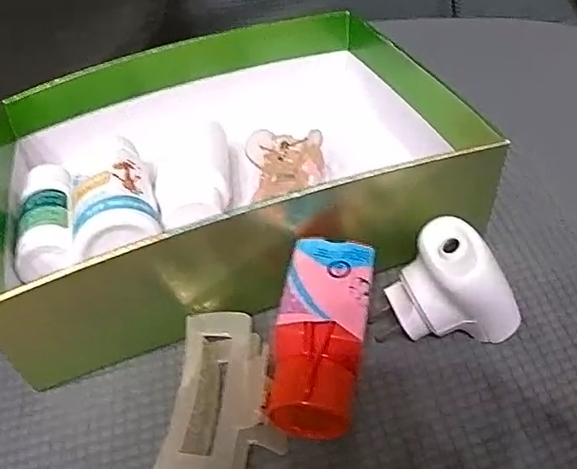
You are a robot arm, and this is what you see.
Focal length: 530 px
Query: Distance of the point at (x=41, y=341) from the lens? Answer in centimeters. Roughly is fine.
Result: 22
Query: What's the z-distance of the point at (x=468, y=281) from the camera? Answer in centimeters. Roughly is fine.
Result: 22
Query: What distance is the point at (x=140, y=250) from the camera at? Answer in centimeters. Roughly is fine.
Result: 21
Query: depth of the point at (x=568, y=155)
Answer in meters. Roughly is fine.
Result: 0.37
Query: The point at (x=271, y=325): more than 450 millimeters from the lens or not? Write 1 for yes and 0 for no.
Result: 0
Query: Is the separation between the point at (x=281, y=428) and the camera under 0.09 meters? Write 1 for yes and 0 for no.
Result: 0
